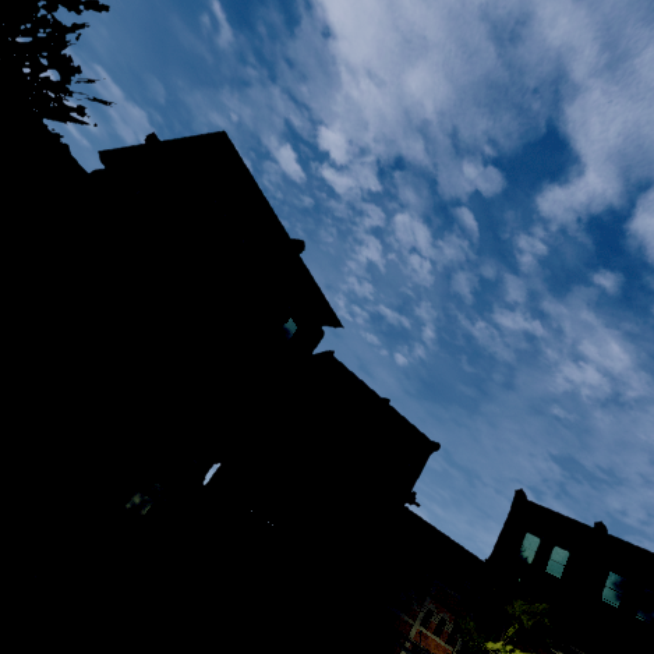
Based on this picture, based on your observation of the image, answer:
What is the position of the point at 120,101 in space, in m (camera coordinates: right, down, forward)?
(-34.26, -37.21, 76.87)

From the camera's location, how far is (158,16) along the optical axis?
75357mm

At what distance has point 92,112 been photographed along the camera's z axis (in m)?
75.3

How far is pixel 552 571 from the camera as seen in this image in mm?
27743

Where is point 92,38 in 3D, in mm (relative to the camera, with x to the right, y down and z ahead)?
(-36341, -44507, 72433)

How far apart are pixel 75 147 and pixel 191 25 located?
2803 centimetres

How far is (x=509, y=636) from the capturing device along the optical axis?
2309cm

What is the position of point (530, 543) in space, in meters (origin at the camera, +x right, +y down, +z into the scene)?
(13.82, 14.74, 29.30)

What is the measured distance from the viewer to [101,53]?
7352cm

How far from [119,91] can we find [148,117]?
217 inches

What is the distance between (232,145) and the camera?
59.0 ft

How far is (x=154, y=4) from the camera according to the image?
74.6 metres

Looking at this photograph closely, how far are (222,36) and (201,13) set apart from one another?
4.43 metres

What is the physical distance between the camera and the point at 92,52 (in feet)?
239

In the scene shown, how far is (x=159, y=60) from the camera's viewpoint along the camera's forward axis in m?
77.7

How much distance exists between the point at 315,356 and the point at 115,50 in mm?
72513
